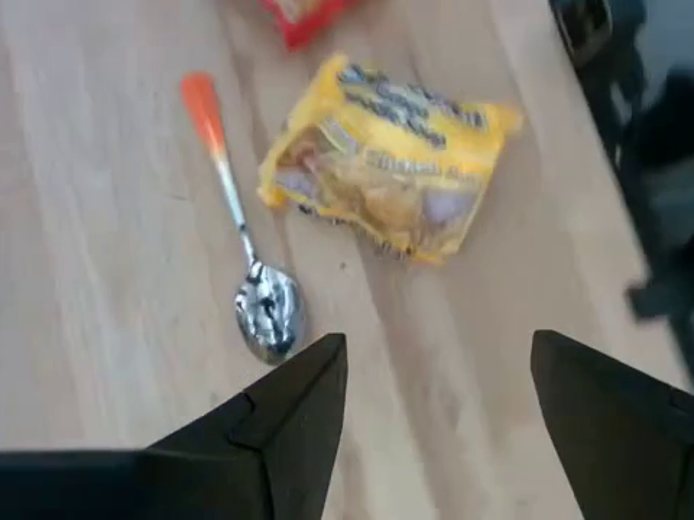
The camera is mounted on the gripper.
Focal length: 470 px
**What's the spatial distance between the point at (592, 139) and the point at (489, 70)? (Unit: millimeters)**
Approximately 87 mm

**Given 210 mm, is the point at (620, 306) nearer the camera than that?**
No

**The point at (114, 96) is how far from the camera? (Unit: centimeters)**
Approximately 32.8 cm

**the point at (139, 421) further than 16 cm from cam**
Yes

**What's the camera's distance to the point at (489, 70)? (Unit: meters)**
Approximately 0.323 m

